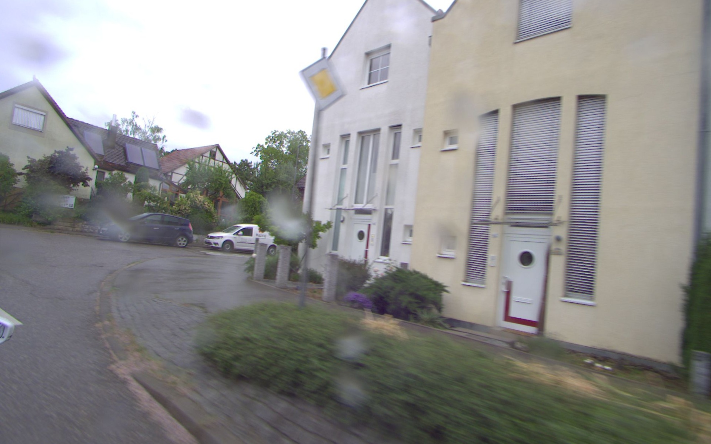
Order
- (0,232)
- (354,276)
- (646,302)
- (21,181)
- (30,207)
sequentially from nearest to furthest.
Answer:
(646,302), (354,276), (0,232), (30,207), (21,181)

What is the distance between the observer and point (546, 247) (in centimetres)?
775

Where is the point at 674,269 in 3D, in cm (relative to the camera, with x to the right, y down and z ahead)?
(542, 61, 625)

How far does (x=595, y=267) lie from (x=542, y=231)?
120 cm

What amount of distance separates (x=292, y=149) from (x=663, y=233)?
49535 mm

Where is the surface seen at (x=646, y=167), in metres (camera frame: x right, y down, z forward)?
(5.28, -1.14, 6.67)

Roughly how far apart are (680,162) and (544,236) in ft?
8.22

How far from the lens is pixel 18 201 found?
21090 mm

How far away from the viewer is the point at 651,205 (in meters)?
6.56

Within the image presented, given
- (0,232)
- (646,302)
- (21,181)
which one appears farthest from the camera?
(21,181)

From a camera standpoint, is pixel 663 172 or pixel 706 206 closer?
pixel 706 206

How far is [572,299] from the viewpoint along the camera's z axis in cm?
728

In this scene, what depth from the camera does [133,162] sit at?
99.6 feet

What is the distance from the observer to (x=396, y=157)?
12540mm

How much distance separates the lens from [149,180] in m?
26.1

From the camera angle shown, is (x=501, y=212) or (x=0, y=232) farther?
(x=0, y=232)

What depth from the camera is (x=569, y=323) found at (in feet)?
23.5

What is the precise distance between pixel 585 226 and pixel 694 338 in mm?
2520

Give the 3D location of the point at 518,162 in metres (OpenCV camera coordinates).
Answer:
(3.65, -1.52, 8.25)

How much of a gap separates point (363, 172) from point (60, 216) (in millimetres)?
16320

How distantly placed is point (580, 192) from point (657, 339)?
2858 millimetres

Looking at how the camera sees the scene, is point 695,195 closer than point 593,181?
Yes

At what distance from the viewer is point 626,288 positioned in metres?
6.64
